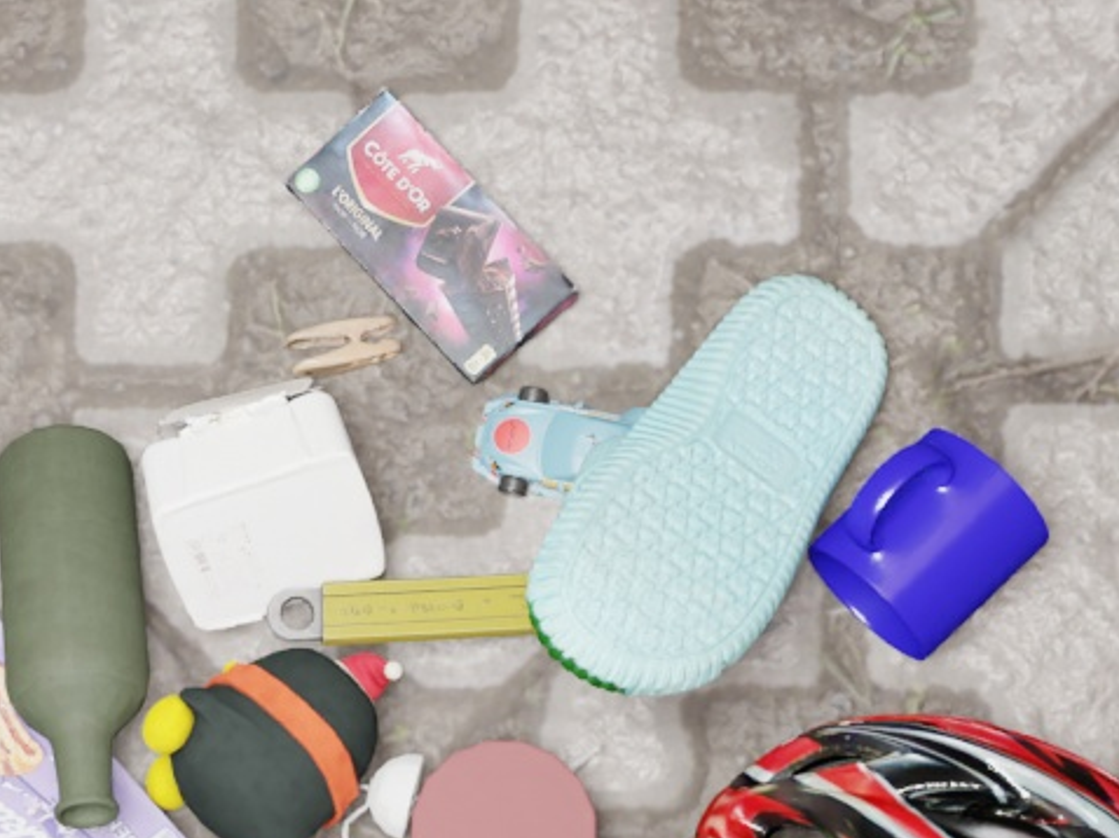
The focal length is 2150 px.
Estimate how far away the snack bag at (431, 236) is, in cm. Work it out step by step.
Opposite edges: (333, 134), (529, 338)
Actual size ~ 14.8 cm
Size in the image = sqrt((529 - 333)**2 + (338 - 134)**2) = 283 px
Distance from the camera = focal length * actual size / size in the image = 2150 * 14.8 / 283 = 112.4 cm
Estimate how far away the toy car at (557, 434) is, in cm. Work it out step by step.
Opposite edges: (483, 413), (642, 412)
Actual size ~ 8.2 cm
Size in the image = sqrt((642 - 483)**2 + (413 - 412)**2) = 159 px
Distance from the camera = focal length * actual size / size in the image = 2150 * 8.2 / 159 = 110.9 cm
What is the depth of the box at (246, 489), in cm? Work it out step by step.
Opposite edges: (186, 406), (264, 619)
Actual size ~ 11.7 cm
Size in the image = sqrt((264 - 186)**2 + (619 - 406)**2) = 227 px
Distance from the camera = focal length * actual size / size in the image = 2150 * 11.7 / 227 = 110.8 cm
